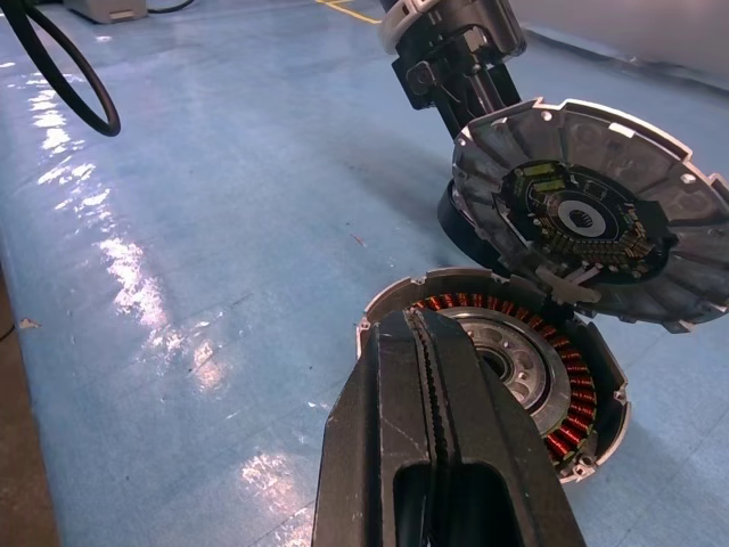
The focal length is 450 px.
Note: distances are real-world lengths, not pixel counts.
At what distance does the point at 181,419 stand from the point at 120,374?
0.126ft

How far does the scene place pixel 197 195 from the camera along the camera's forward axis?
0.29 metres

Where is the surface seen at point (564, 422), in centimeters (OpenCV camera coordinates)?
(6.8, 5.0, 14.9)

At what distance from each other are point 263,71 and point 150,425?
40.5cm

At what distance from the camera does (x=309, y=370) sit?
0.19 m

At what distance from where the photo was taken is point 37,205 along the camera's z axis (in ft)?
0.93

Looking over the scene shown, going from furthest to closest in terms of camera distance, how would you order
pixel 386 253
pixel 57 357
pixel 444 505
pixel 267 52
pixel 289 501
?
pixel 267 52 > pixel 386 253 > pixel 57 357 > pixel 289 501 > pixel 444 505

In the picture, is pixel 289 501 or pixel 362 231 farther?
pixel 362 231

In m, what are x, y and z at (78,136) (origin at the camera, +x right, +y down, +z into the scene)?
(-0.225, -0.108, 0.354)

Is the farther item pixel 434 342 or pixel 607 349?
pixel 607 349

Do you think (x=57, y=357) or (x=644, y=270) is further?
(x=57, y=357)

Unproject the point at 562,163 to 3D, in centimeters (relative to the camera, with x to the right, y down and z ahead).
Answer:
(6.0, -3.2, 13.2)

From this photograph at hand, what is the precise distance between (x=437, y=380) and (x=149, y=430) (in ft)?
0.47

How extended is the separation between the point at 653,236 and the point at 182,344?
7.29 inches

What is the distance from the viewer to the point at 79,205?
0.28 metres

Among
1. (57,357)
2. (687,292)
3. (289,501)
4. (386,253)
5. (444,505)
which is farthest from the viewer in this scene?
(386,253)

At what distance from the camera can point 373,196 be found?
0.971 feet

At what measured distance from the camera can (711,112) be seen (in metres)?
0.42

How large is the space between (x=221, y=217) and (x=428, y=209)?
0.425ft

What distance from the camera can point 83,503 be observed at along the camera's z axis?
15.2 centimetres

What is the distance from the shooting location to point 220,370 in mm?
192

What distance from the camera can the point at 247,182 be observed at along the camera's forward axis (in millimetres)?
306

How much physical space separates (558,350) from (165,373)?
161 millimetres
